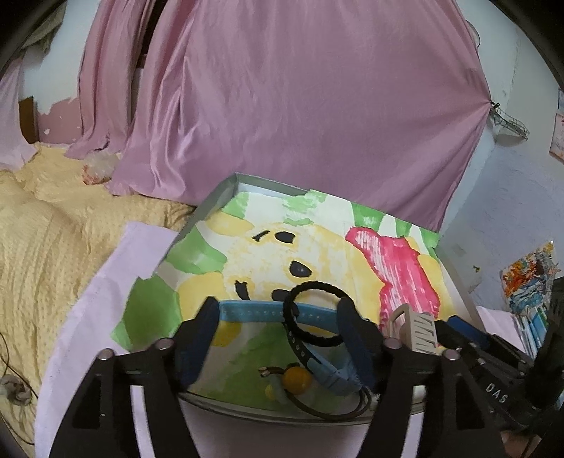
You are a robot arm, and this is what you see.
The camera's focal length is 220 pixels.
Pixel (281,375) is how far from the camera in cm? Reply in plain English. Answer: About 11.1 cm.
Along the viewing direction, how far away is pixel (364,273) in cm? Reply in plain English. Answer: Pixel (364,273) sits about 23.2 cm away.
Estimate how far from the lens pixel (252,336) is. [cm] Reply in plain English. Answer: The camera is 14.2 cm from pixel (252,336).
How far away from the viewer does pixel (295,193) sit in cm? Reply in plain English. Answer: The camera is 27.6 cm from pixel (295,193).
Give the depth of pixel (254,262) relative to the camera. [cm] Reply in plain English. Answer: The depth is 19.7 cm.
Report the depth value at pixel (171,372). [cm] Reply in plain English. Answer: Its depth is about 6.2 cm.
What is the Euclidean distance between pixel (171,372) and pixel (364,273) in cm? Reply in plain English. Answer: I get 21.9 cm.
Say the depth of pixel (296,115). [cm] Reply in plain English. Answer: 70.4 cm.
